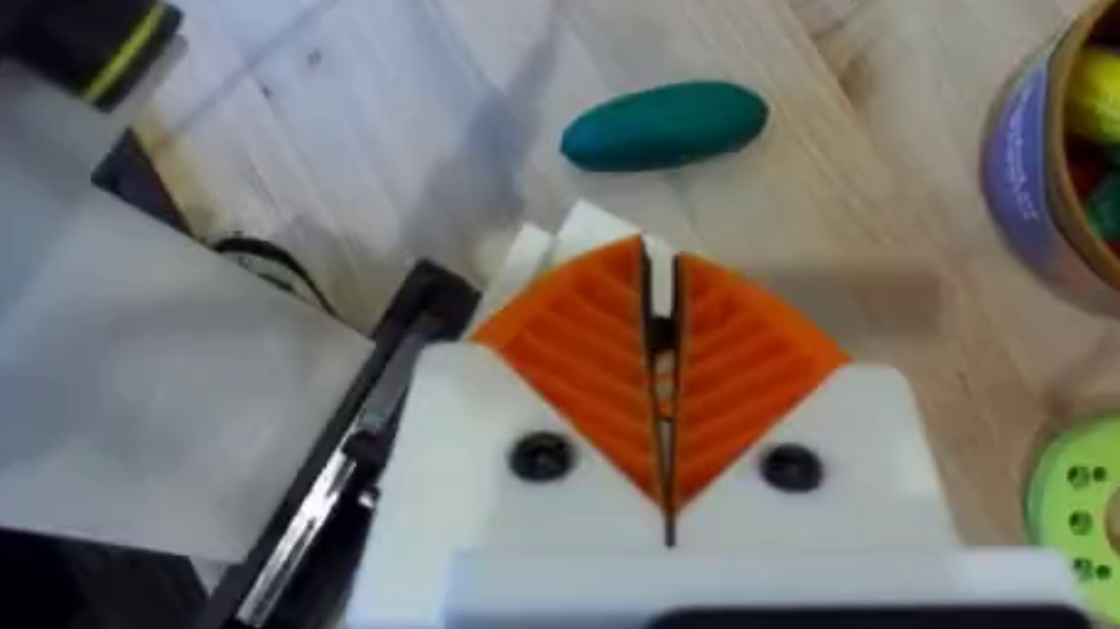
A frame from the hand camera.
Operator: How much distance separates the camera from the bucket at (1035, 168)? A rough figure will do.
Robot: 33 centimeters.
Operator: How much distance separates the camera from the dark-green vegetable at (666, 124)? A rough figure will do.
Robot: 38 centimeters.
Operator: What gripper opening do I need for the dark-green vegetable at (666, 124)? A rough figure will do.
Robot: 4 centimeters.
